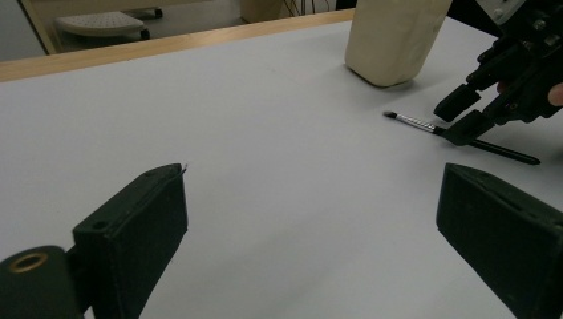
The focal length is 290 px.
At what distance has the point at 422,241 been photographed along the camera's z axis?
20.9 centimetres

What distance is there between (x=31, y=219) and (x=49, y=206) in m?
0.013

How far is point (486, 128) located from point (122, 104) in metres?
0.356

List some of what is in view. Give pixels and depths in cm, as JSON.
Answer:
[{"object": "brush", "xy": [414, 122], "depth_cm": 30.9}, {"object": "cup", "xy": [392, 40], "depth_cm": 31.3}]

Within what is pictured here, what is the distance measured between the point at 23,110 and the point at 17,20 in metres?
1.148

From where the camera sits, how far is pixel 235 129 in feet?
0.918

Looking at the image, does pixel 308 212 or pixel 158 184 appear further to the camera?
pixel 308 212

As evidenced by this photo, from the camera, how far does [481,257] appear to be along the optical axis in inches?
3.06

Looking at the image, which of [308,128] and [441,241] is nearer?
[441,241]

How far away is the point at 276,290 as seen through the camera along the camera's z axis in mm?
175

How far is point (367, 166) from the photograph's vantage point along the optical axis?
0.259 m

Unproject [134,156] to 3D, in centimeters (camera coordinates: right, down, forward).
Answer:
(-12.4, -0.2, 24.4)

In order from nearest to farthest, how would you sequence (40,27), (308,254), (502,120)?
1. (308,254)
2. (502,120)
3. (40,27)

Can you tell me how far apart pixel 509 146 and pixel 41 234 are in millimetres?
416

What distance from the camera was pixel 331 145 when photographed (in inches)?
10.85

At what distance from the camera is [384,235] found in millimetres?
209

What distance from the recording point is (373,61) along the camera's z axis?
342 millimetres

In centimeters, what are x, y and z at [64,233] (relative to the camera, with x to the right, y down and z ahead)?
(-14.4, 5.0, 19.0)
